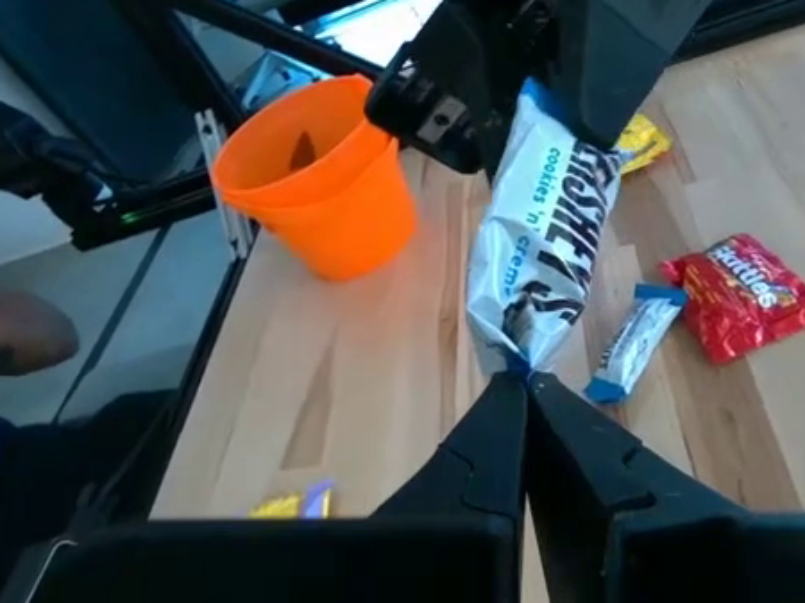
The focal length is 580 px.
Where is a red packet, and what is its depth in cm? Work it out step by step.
Pixel: (752, 305)
Edge pixels: (686, 317), (790, 270)
Span in pixels = sqrt((790 - 686)^2 + (317 - 270)^2) = 114 px
True span: about 6.9 cm
Distance = focal length * true span / span in pixels = 580 * 6.9 / 114 = 35.1 cm
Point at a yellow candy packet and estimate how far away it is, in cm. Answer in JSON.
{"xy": [644, 144], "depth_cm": 46.8}
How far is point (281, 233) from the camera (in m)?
0.463
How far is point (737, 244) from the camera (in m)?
0.376
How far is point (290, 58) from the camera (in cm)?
56.6
